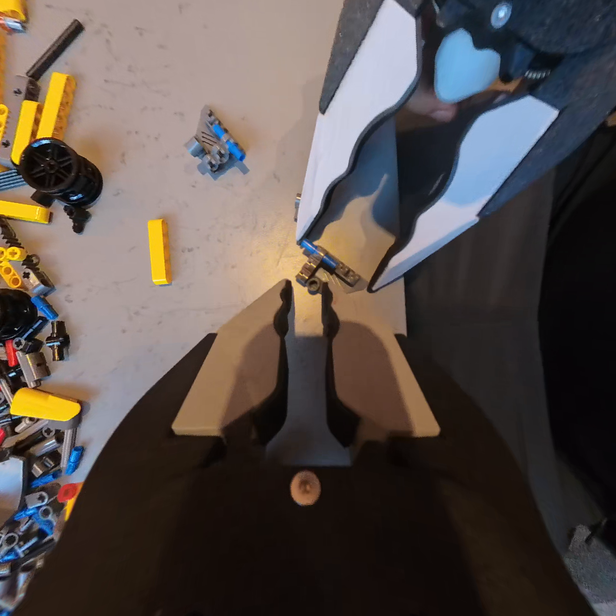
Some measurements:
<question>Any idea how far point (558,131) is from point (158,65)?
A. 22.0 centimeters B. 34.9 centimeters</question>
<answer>A</answer>
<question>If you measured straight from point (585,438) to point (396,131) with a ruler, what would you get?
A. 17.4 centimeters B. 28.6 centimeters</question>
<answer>B</answer>
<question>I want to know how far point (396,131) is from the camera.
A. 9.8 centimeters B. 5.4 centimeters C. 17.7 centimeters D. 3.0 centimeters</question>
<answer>C</answer>
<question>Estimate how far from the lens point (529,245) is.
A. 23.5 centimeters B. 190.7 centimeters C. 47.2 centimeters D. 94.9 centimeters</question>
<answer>A</answer>
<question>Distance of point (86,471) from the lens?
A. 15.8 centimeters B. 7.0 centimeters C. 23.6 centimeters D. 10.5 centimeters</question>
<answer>A</answer>
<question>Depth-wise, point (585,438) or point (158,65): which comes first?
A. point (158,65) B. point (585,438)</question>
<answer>A</answer>
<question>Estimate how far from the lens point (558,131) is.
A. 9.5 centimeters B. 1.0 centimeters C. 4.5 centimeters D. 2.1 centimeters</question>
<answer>A</answer>
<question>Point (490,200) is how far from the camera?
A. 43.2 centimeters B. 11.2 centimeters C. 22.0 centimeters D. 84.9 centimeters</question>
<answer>B</answer>
